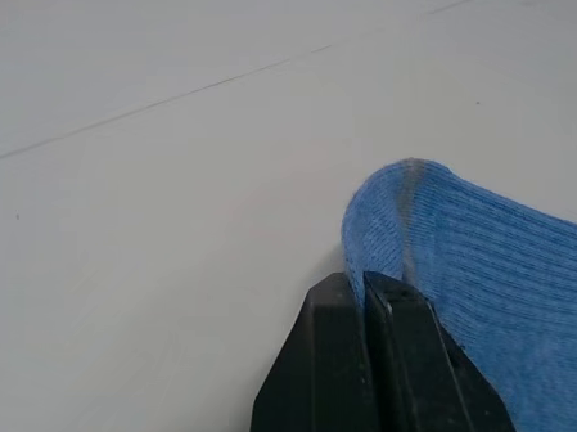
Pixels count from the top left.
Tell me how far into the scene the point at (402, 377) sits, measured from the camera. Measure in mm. 62 millimeters
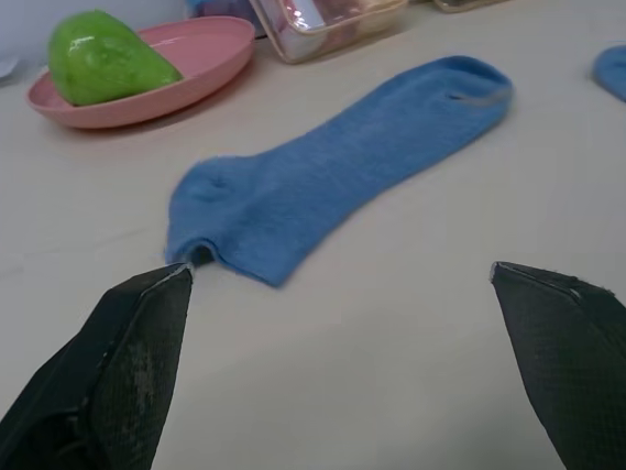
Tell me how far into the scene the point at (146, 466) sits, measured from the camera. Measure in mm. 71 millimeters
